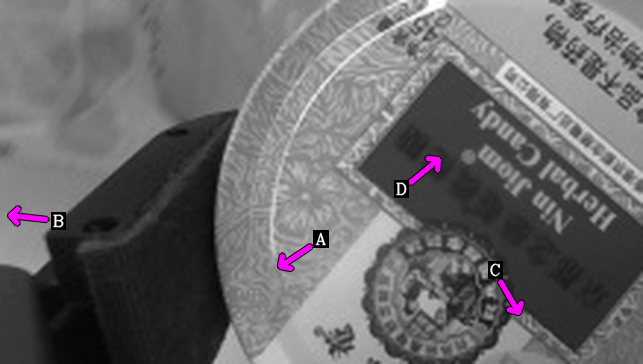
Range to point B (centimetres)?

21.4

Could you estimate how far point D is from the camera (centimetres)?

7.7

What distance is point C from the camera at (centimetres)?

7.7

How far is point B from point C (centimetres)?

18.1

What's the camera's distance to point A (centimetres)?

8.2

